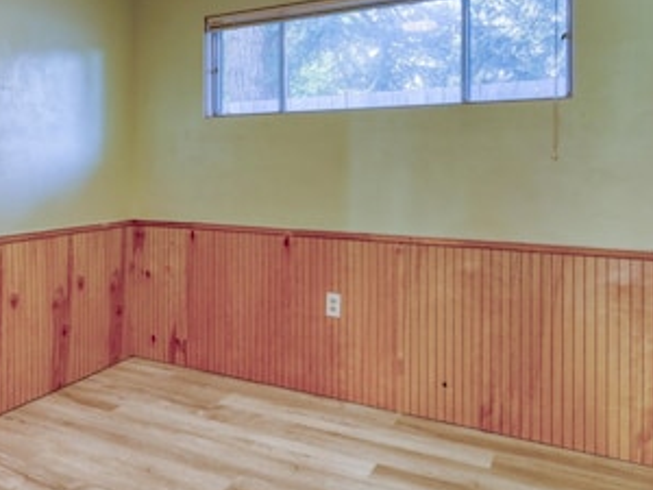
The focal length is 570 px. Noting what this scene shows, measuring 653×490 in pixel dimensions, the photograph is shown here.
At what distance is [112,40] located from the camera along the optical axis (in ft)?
10.5

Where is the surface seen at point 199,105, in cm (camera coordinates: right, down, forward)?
(-77, -84, 332)

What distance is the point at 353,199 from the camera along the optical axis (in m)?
3.09

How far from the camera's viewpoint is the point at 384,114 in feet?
9.77

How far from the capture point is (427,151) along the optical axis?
2.95 meters

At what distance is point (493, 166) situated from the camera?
2.87 metres

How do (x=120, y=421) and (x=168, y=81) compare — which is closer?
(x=120, y=421)

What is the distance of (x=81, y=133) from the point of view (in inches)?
119

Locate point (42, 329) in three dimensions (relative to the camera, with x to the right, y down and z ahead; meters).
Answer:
(-1.50, 0.46, 2.85)

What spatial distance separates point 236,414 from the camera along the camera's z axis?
289cm

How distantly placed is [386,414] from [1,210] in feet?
6.98

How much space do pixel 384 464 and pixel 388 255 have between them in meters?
0.96

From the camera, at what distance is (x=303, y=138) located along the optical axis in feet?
10.3

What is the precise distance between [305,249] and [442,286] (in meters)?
0.69

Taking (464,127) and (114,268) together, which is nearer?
(464,127)

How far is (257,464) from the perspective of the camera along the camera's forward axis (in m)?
2.44

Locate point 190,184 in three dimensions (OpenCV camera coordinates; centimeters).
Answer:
(-83, -37, 340)

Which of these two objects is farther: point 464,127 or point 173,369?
point 173,369

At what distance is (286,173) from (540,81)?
1.27 meters

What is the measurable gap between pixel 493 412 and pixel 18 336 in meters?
2.27

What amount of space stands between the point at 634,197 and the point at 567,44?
694mm
